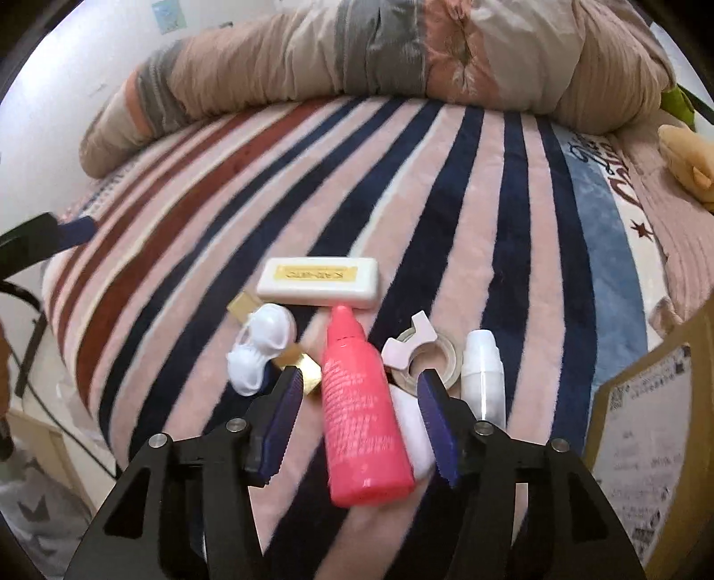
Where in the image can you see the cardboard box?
(646, 446)

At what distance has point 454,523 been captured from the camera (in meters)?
0.105

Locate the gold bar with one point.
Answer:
[300,365]

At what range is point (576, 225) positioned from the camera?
195 millimetres

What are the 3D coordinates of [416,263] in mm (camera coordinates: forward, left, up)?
(193, -43, 29)

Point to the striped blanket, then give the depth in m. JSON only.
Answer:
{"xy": [446, 214], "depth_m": 0.216}

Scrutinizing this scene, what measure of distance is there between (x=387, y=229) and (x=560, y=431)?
0.635ft

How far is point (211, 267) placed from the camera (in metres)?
0.220

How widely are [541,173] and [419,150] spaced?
15.1 cm

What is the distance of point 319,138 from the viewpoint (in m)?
0.328

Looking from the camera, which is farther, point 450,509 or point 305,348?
point 305,348

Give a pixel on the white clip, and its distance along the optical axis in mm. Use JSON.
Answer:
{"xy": [263, 345], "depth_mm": 143}

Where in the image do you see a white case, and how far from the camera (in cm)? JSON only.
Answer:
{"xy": [412, 428], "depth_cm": 12.4}

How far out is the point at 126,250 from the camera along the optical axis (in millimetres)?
266

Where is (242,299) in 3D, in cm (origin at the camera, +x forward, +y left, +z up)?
(17.9, 7.9, 0.4)

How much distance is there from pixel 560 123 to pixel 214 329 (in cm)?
61.9

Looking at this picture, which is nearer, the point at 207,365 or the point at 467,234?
the point at 207,365

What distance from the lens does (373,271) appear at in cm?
17.7

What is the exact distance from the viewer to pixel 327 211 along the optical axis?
0.770ft

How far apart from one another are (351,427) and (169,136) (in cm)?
84.0

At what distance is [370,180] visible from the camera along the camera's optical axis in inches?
10.04

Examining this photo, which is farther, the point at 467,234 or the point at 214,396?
the point at 467,234
